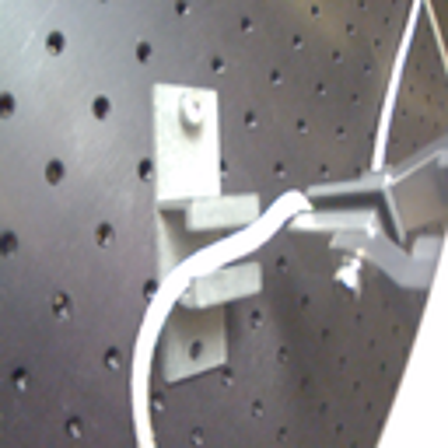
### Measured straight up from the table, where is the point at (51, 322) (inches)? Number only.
0.0

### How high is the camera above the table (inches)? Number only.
5.1

